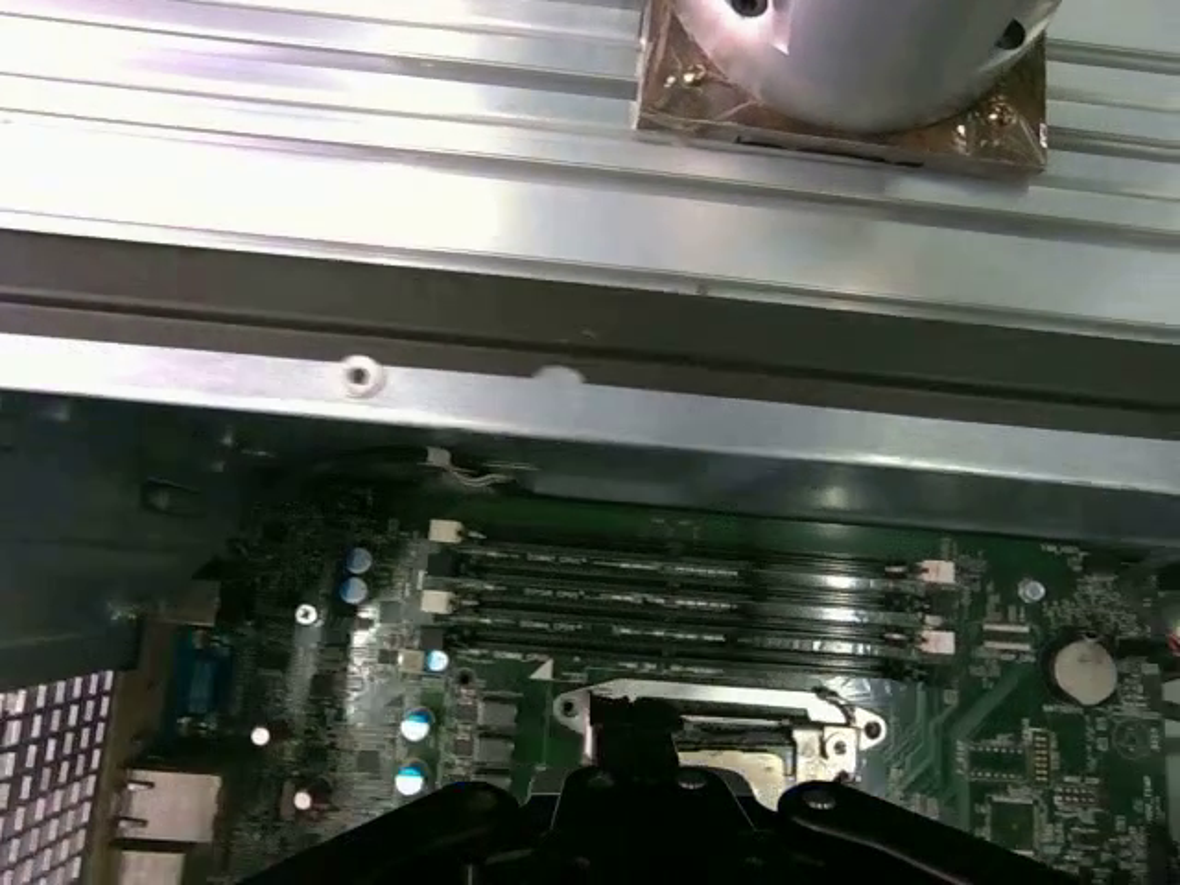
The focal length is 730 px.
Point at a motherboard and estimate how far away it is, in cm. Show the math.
Location: (412, 640)
Edge pixels: (179, 682), (1160, 682)
Span in pixels = 1160 - 179 = 981 px
Real span ≈ 30.6 cm
Distance from the camera = focal length * real span / span in pixels = 730 * 30.6 / 981 = 22.8 cm
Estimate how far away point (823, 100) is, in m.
0.267
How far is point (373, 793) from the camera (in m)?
0.217
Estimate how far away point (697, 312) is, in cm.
8.6
